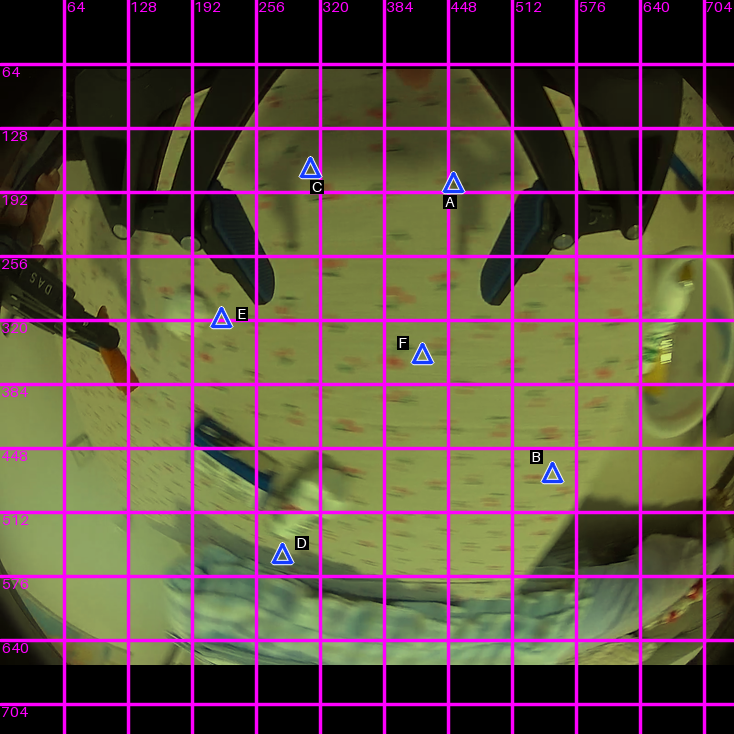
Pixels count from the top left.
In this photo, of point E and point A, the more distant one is point E.
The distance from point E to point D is 31 cm.
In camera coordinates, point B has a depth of 19 cm.
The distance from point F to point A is 11 cm.
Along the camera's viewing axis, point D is 31 cm out.
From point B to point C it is 28 cm.
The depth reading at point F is 17 cm.
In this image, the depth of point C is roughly 13 cm.
